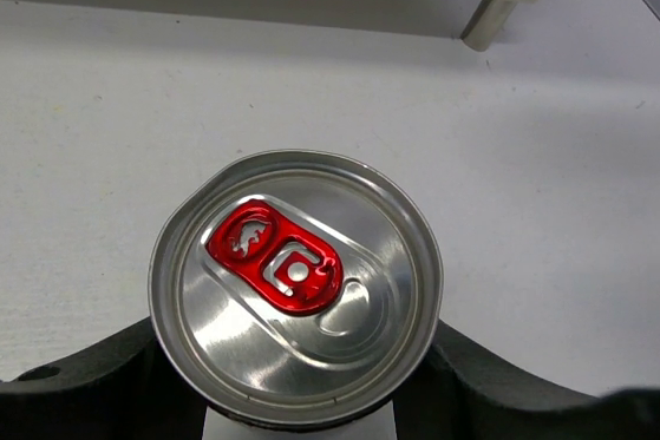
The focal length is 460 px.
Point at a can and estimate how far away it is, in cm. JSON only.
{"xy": [295, 273], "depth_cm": 9.1}
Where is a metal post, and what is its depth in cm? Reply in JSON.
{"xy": [489, 17], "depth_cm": 35.2}
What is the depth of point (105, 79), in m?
0.261
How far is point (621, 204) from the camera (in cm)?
32.7
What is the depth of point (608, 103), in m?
0.388
